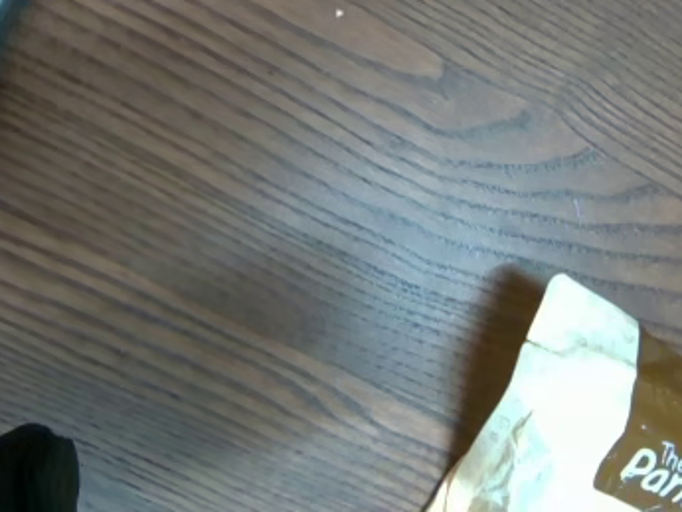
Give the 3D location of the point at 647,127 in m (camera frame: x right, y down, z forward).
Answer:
(0.125, -0.052, 0.253)

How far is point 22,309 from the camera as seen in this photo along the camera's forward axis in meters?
0.227

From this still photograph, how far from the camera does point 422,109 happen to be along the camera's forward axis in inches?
9.49

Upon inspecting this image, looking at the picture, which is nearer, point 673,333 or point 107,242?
point 107,242

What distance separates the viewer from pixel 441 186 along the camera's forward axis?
0.244 m

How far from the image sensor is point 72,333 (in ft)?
0.754

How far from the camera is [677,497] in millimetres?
220

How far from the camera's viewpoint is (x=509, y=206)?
0.248 metres

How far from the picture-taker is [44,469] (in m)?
0.094

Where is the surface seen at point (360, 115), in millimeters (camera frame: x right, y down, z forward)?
(8, -52, 238)

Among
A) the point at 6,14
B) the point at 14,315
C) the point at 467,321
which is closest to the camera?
the point at 6,14

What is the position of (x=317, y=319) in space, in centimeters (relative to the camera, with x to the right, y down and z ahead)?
(-0.8, 2.3, 24.1)

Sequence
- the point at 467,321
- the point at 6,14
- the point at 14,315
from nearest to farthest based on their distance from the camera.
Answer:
the point at 6,14 → the point at 14,315 → the point at 467,321

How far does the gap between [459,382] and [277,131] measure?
0.387 ft

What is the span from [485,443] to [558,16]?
166 mm

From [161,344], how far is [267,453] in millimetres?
56

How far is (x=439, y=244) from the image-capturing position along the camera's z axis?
24.5 cm

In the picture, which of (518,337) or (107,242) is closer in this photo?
(107,242)

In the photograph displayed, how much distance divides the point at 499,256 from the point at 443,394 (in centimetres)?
5.8

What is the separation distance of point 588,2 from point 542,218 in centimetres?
8.8

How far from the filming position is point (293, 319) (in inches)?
9.44

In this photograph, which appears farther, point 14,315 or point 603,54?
point 603,54

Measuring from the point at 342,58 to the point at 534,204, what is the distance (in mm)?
93
